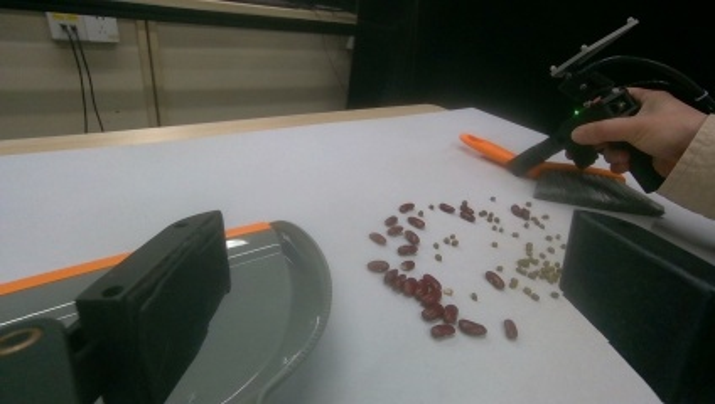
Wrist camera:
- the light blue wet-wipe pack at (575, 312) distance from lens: not in the image
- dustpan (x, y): (262, 295)
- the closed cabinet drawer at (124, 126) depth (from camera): not visible
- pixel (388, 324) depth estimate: 21.6 cm
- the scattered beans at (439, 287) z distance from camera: 24.6 cm
